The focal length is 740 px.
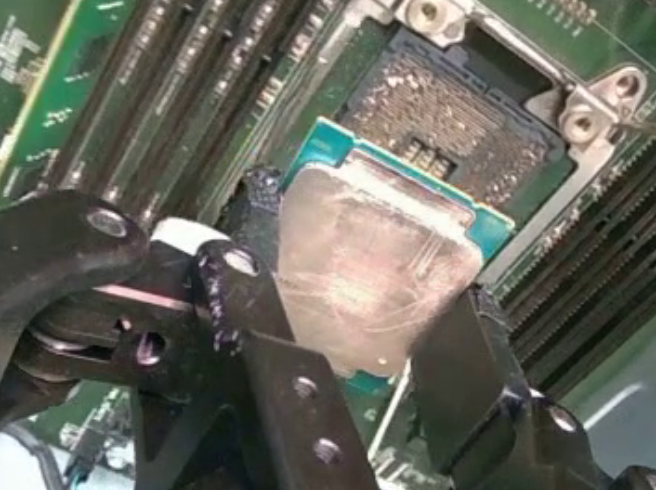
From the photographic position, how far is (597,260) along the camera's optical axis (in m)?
0.20

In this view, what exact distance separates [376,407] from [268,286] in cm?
12.8

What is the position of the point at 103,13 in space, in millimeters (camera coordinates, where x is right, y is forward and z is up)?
(-45, 151, 46)

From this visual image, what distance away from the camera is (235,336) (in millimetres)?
93

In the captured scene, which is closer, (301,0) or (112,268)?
(112,268)

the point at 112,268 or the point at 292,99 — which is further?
the point at 292,99

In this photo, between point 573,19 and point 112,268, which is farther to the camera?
point 573,19

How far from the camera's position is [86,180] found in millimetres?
187

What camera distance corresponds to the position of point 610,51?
6.91 inches

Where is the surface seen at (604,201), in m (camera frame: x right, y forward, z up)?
(0.072, 0.194, 0.011)

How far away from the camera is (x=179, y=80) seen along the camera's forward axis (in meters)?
0.18

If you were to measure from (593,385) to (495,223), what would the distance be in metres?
0.10

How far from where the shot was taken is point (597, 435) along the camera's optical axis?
0.719 ft

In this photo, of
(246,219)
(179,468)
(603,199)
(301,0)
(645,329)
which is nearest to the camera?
(179,468)

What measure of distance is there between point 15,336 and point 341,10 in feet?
0.37

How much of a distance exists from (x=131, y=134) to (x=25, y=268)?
3.95 inches

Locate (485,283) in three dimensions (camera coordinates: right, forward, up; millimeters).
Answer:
(44, 206, -11)

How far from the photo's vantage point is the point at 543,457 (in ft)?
0.34

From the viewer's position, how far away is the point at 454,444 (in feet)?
0.41

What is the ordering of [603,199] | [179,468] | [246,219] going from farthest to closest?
[603,199], [246,219], [179,468]

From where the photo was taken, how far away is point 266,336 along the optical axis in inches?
3.65

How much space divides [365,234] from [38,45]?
0.09 metres

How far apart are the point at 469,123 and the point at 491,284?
49 mm
